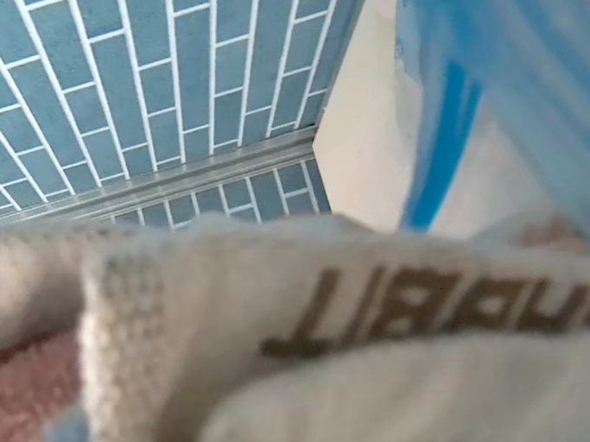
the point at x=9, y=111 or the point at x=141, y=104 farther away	the point at x=141, y=104
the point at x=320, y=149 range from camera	80.6 cm
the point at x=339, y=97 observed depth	70.7 cm
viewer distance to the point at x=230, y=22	60.2 cm
